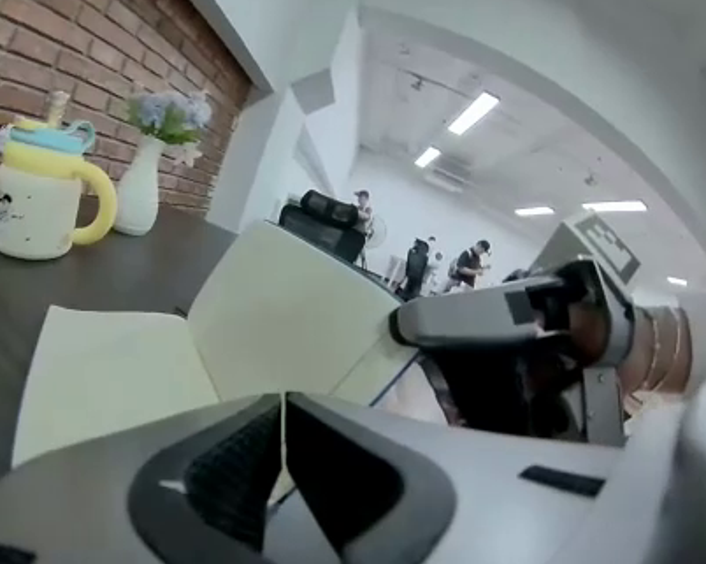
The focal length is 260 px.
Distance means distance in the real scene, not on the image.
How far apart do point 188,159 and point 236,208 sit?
76.9 centimetres

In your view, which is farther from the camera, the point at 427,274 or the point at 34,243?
the point at 427,274

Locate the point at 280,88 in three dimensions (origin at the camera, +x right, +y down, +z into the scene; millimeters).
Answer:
(-316, -978, 1105)

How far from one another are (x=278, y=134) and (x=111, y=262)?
1233 millimetres

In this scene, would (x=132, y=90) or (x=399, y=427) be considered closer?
(x=399, y=427)

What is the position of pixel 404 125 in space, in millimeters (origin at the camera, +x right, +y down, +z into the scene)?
(1102, -2924, 4684)

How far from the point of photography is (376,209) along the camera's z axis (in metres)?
5.42

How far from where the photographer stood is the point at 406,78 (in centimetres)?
317.1

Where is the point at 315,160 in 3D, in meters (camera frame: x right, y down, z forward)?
(-0.372, -1.340, 2.735)

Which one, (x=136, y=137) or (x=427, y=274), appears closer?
(x=136, y=137)

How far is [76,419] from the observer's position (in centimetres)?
9.1

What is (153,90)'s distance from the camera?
0.55 metres

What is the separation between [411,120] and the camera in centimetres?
438.1

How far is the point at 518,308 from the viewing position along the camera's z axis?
13.9 centimetres

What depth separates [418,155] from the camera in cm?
528.9

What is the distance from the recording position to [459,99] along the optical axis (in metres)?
3.29

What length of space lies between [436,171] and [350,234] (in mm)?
4713

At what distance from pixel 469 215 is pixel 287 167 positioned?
5017mm

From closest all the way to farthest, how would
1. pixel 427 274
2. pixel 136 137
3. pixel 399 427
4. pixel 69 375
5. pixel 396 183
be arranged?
pixel 399 427 → pixel 69 375 → pixel 136 137 → pixel 427 274 → pixel 396 183

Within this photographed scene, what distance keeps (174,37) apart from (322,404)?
41.66 inches

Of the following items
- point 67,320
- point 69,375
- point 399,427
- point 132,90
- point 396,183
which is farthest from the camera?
point 396,183

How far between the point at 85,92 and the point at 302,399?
0.83 meters

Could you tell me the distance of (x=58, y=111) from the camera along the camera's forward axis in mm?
155
